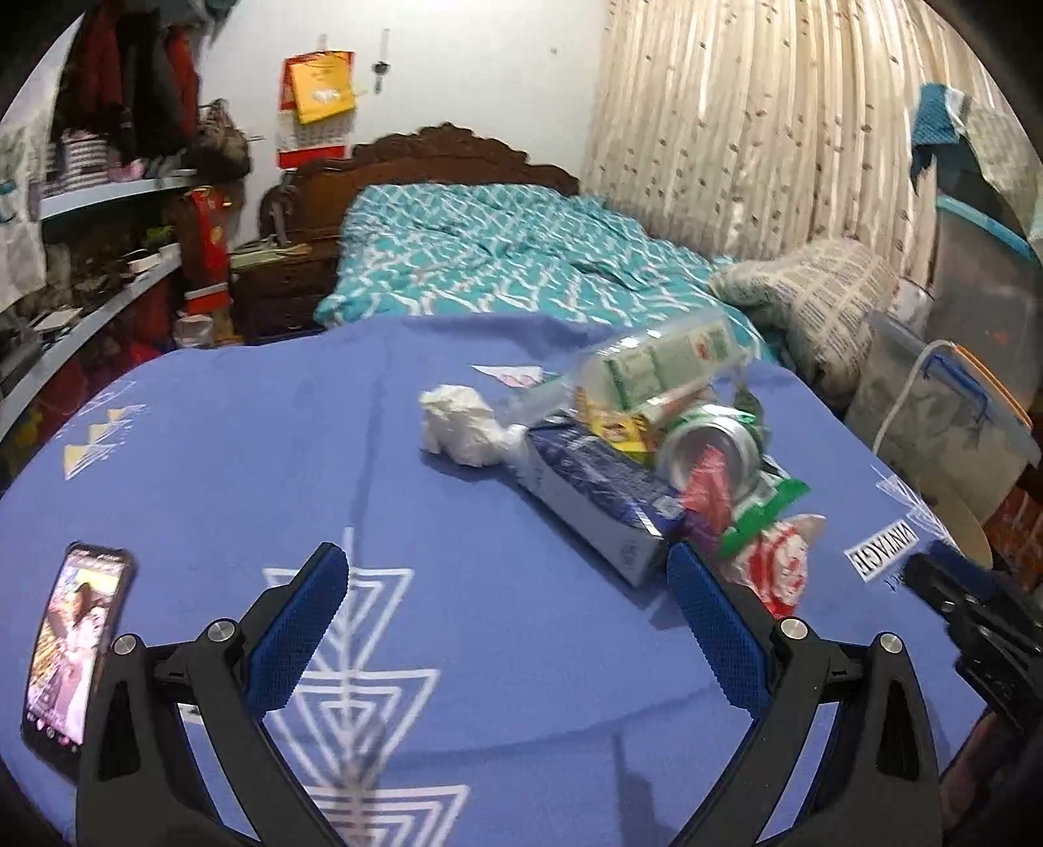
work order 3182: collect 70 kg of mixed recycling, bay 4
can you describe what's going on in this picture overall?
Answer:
a gripper is reaching over a blue cloth with a pile of rubbish on it, including wrappers, a box and a plastic bottle. behind it is a bedroom with a carved wooden headboard, a teal and white bedspread and a patterned curtain. shelves full of stuff line the left side.
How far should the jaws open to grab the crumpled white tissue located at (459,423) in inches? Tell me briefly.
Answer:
Looks like 2.0 inches.
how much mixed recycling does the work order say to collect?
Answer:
70 kg
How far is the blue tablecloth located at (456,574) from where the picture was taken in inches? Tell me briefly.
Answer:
8.4 inches.
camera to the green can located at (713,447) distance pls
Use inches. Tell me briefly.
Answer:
About 8.4 inches from the camera.
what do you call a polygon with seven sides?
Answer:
a polygon with seven sides is called a heptagon.
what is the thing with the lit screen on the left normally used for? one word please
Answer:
calling
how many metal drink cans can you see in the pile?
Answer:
just one
